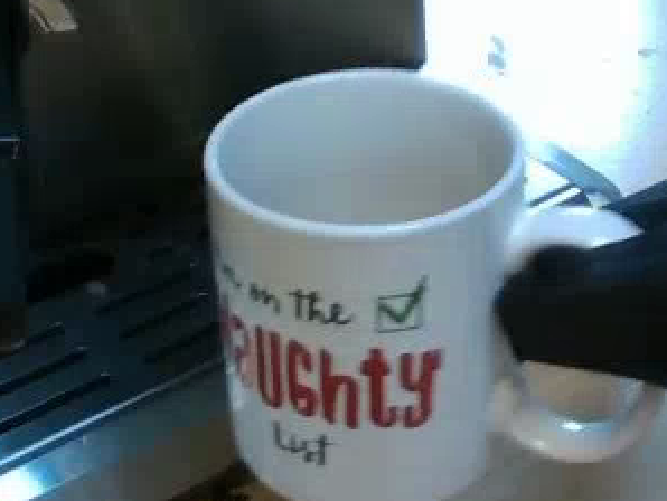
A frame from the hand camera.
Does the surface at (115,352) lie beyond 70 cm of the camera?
No
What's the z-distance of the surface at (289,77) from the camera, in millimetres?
564 mm
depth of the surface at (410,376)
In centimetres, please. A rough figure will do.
34 cm
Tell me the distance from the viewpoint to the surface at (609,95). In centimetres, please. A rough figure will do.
70 cm
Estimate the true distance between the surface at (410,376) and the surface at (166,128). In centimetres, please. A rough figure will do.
23 cm
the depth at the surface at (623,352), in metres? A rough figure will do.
0.32 m
